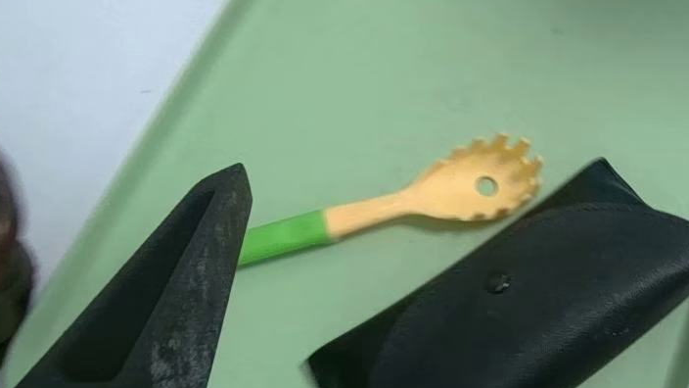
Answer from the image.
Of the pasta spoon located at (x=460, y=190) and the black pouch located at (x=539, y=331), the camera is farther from the pasta spoon.
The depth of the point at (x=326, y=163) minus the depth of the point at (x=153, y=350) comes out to twenty-two centimetres.
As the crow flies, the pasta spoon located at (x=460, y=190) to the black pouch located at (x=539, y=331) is eight centimetres.
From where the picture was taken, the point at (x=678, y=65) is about thirty centimetres away.
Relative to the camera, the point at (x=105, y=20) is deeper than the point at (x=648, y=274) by eleven centimetres.
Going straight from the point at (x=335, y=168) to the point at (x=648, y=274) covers fifteen centimetres.
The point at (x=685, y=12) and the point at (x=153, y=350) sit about thirty-three centimetres from each other.
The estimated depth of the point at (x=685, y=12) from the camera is thirty-one centimetres.
